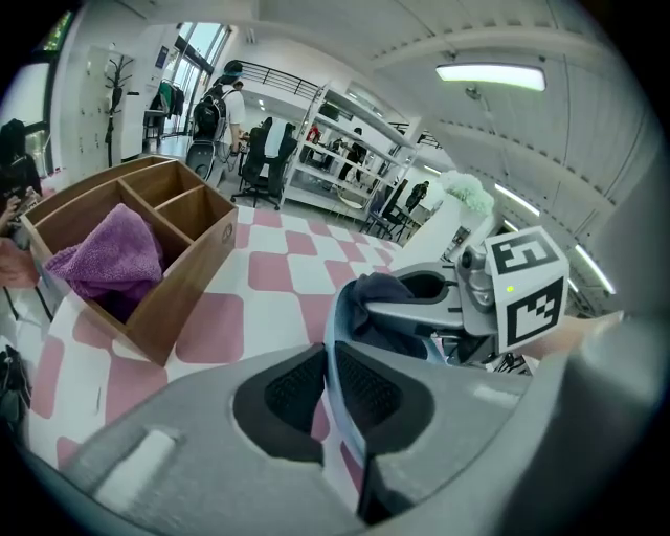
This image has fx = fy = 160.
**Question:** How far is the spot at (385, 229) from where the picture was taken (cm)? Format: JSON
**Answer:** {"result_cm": 322.2}

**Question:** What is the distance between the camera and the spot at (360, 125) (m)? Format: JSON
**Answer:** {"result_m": 2.577}

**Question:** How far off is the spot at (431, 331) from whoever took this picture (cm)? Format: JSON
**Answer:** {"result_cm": 12.5}

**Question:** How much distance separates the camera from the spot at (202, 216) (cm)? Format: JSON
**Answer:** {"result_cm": 18.5}

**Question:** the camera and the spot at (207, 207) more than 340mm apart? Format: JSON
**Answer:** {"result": false}

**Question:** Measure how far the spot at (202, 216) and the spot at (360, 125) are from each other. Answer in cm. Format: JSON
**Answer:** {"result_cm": 376.7}

